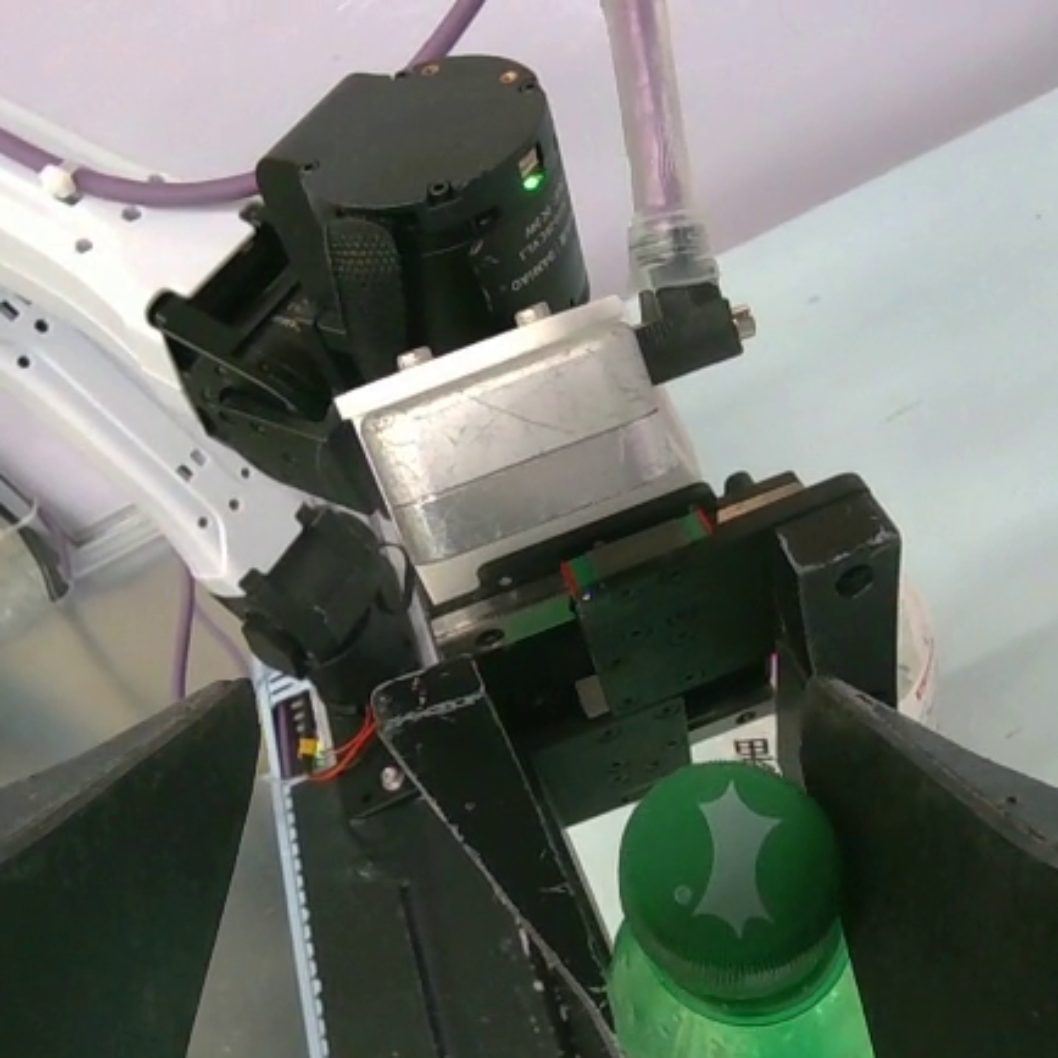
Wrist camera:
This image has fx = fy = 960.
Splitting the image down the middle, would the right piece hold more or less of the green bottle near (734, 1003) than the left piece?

More.

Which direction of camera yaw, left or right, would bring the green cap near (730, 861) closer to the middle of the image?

Right.

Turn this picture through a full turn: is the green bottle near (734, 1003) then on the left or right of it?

Right.

